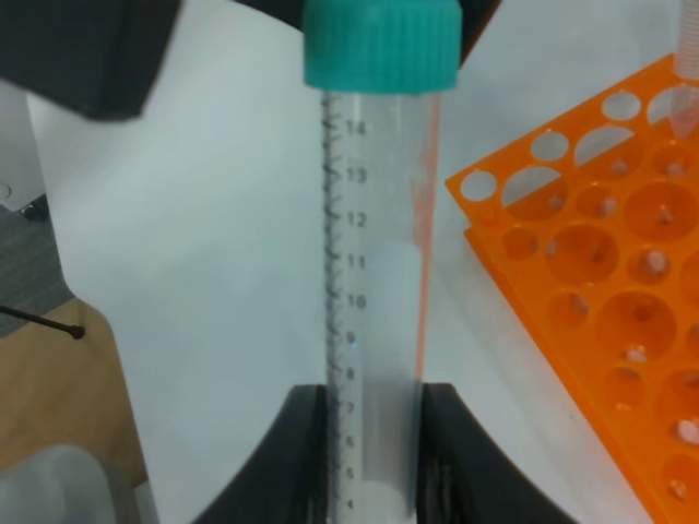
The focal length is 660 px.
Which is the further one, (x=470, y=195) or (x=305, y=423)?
(x=470, y=195)

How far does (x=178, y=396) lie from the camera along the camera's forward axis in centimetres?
36.6

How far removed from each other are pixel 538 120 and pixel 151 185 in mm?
235

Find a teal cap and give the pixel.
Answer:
[379,45]

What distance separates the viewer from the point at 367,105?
84 mm

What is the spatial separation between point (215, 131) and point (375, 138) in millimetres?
345

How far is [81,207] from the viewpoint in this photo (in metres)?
0.426

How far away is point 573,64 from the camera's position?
0.357 m

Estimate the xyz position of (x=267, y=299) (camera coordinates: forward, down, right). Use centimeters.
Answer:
(37.1, 1.9, -4.5)

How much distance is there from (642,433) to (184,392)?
0.982ft

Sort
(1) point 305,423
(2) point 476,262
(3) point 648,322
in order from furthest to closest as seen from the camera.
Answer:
(2) point 476,262, (3) point 648,322, (1) point 305,423

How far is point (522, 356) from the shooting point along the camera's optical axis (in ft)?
1.066

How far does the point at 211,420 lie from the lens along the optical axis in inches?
14.10

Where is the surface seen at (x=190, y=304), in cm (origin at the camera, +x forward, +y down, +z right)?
(38.1, 2.2, -9.0)

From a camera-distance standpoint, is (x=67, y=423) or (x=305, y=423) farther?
(x=67, y=423)

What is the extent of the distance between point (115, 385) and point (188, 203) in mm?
790

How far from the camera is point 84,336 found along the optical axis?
115.6 cm

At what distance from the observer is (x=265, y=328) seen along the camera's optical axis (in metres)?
0.367
